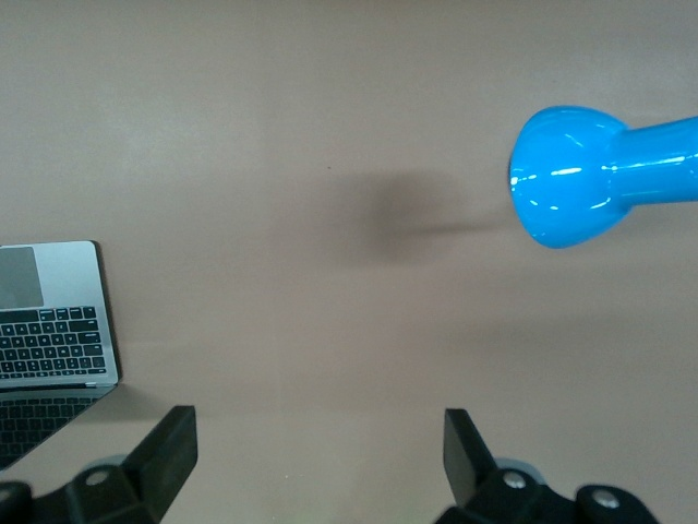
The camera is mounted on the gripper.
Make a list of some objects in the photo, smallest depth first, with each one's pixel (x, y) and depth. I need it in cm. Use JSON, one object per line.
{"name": "blue dumbbell", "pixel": [575, 173], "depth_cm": 31.2}
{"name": "silver laptop", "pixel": [58, 357], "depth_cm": 60.0}

